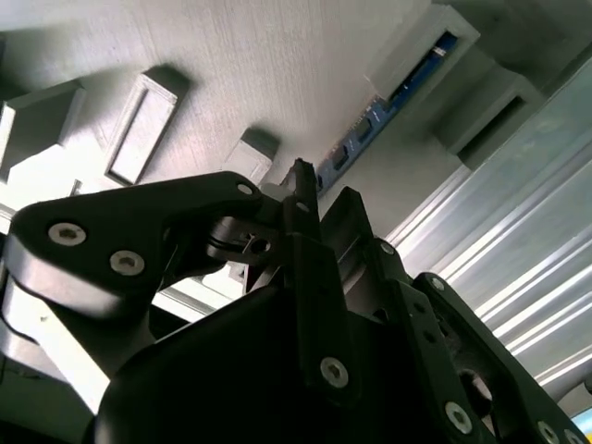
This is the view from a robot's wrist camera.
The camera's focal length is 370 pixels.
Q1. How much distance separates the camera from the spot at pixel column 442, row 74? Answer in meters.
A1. 0.127 m

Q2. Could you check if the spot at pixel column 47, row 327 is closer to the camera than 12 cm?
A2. yes

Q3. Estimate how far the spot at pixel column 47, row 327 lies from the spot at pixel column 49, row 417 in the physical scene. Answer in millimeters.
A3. 2245 mm

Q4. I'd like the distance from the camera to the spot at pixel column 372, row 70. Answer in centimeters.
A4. 14.8 cm

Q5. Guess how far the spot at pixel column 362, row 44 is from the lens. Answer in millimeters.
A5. 145 mm

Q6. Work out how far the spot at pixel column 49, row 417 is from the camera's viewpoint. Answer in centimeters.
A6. 175.8 cm

